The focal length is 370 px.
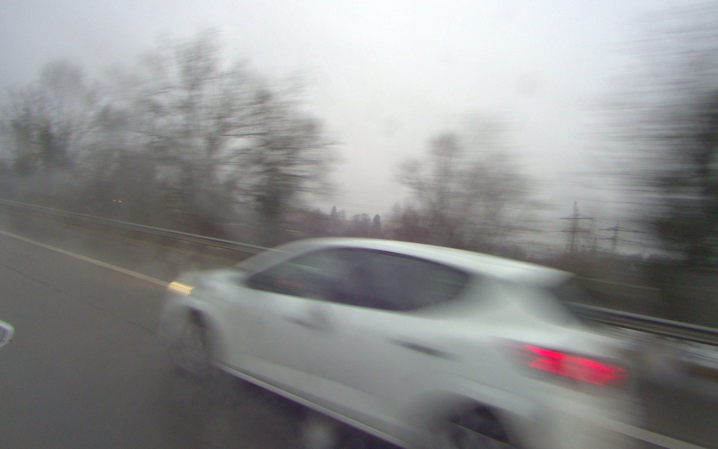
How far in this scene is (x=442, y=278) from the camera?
238cm

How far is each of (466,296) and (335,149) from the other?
1933 cm

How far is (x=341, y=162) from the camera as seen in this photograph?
66.7 feet

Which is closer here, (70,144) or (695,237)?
(695,237)

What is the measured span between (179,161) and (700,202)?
73.3 ft

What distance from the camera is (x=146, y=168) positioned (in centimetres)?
2112

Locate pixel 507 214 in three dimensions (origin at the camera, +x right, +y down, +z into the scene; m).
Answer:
(10.54, -1.37, 26.43)

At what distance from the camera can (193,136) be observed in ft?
72.6

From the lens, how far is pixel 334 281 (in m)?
2.77

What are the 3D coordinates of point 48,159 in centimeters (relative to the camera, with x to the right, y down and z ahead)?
(-2800, -652, 3313)

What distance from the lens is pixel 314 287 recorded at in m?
3.23

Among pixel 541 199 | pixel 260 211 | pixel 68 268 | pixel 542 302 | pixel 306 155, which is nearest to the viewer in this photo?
pixel 542 302

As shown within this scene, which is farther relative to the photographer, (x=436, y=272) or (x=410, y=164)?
(x=410, y=164)

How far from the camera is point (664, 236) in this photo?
10024mm

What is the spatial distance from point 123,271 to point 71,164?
103ft

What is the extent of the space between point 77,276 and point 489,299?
323 inches

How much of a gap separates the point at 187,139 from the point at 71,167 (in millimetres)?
18223

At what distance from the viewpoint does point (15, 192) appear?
36.4 metres

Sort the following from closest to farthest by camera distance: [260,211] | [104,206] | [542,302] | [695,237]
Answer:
[542,302] < [695,237] < [260,211] < [104,206]

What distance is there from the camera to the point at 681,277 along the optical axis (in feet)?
32.7

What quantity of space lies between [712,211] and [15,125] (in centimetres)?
4300

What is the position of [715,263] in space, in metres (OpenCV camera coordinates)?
(9.71, 0.76, 10.10)

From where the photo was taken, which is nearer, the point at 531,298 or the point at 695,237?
the point at 531,298
